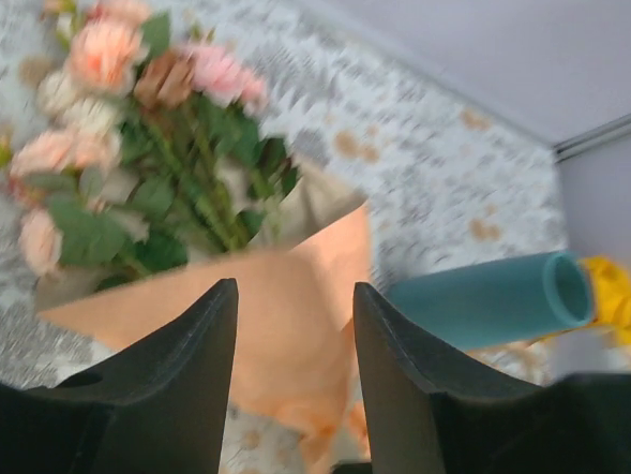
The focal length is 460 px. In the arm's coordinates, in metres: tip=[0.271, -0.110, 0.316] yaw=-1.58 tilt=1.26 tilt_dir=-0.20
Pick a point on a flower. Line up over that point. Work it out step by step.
Flower: at (42, 237)
Going straight down, the gripper lands at: (116, 354)
Offset right in the picture ≈ -0.075 m
Offset up in the picture ≈ 0.080 m
Picture right, in the arm's axes = (cos(yaw), sin(yaw)) = (cos(-1.58), sin(-1.58)) = (-0.009, -1.000)
Picture up, in the arm's axes = (-sin(yaw), cos(yaw)) = (1.000, -0.009)
Move = offset right * picture right + offset up * picture up = -0.075 * (-0.009, -1.000) + 0.080 * (1.000, -0.009) = (0.081, 0.074) m
New position = tip + move = (0.271, -0.110) + (0.081, 0.074) = (0.352, -0.036) m
Distance to move = sqrt(0.081^2 + 0.074^2) = 0.110 m
Lined up to begin with (within 0.02 m)? 0.110 >= 0.02, so no
